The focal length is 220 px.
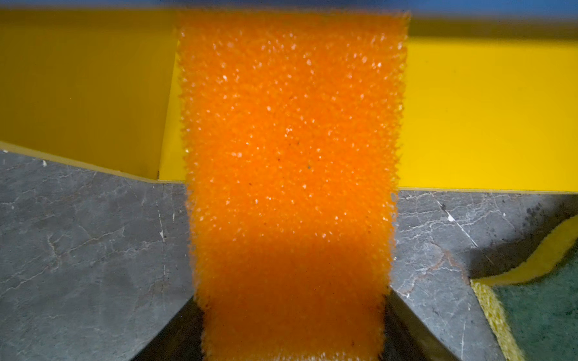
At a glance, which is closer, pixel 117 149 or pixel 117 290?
pixel 117 149

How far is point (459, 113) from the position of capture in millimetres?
142

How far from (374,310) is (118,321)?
157 millimetres

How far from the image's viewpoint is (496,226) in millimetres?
143

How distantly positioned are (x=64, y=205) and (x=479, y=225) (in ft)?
0.925

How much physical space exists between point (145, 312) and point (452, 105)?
0.237m

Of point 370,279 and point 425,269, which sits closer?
point 370,279

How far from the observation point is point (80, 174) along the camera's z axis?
157 millimetres

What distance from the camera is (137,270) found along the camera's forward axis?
14.6 cm

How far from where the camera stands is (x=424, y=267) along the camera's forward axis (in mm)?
141

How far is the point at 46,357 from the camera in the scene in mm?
141

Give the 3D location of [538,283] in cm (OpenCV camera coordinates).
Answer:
(13.4, 5.2, 11.6)

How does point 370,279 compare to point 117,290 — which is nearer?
point 370,279

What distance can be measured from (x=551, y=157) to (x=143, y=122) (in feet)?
0.844

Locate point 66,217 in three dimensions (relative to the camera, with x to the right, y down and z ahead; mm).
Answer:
(-151, 23, 153)

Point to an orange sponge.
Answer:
[290, 152]

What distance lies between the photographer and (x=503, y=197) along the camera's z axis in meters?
0.145

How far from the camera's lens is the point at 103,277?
146 mm
